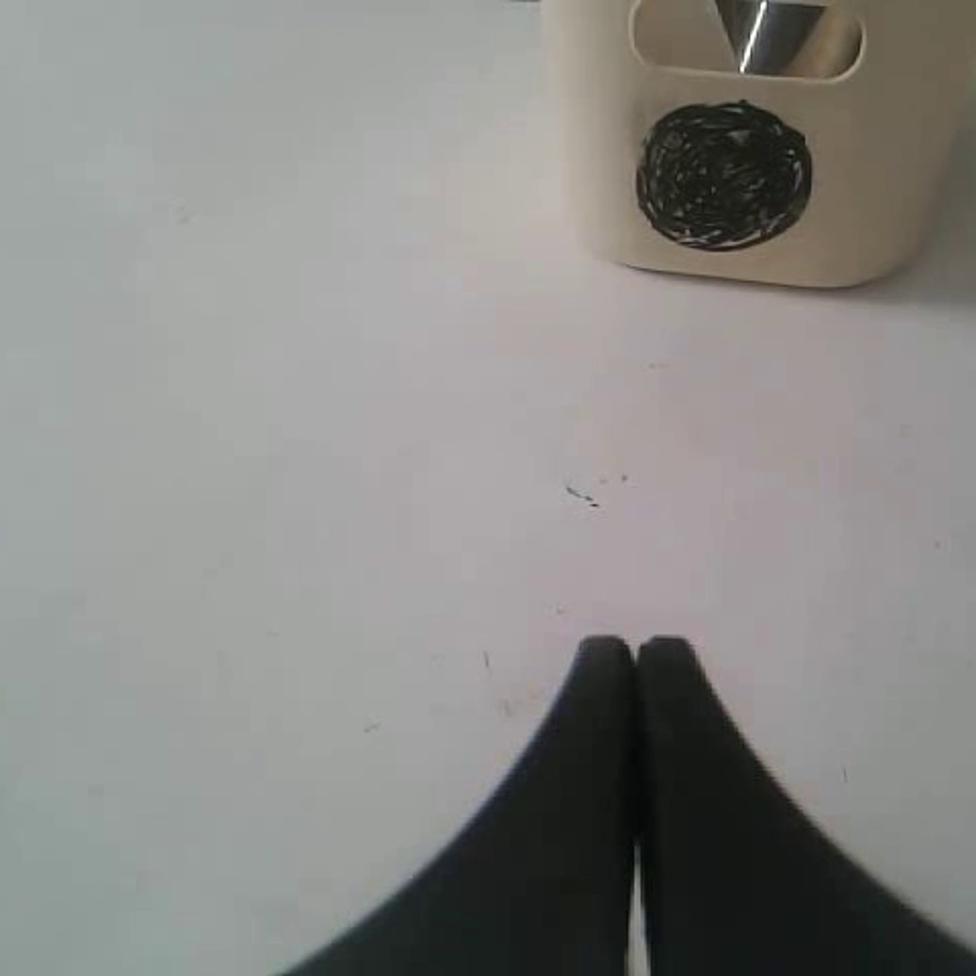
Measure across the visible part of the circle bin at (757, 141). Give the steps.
True span ≈ 14.9 cm
Opposite edges: (562, 143), (950, 143)
Span in pixels = 950 - 562 = 388 px
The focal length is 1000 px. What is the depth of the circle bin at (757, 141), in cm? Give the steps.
Distance from the camera = focal length · true span / span in pixels = 1000 · 14.9 / 388 = 38.4 cm
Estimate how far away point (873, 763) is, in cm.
26.0
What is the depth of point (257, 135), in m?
0.53
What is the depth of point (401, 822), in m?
0.25
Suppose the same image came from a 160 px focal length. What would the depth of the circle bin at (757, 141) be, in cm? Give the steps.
Distance from the camera = focal length · true span / span in pixels = 160 · 14.9 / 388 = 6.1 cm
